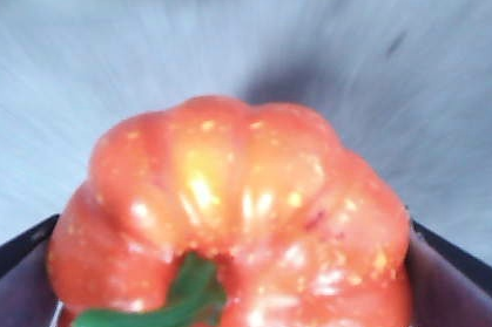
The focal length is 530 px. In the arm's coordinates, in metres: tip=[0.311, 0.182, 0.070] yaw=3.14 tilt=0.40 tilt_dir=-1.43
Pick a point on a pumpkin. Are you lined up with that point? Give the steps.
Pumpkin: at (234, 258)
Where the gripper would land: (230, 229)
Gap right in the picture ≈ 0.003 m
Gap up in the picture ≈ 0.001 m
Picture right, in the arm's axes = (cos(yaw), sin(yaw)) = (cos(3.14), sin(3.14)) = (-1.000, 0.002)
Picture up, in the arm's axes = (-sin(yaw), cos(yaw)) = (-0.002, -1.000)
Move = gap right × picture right + gap up × picture up = 0.003 × (-1.000, 0.002) + 0.001 × (-0.002, -1.000) = (-0.003, -0.001) m
New position = tip + move = (0.311, 0.182) + (-0.003, -0.001) = (0.308, 0.181) m
Length of the move = √((-0.003)² + (-0.001)²) = 0.003 m
Lined up (within 0.02 m)? 0.003 < 0.02, so yes
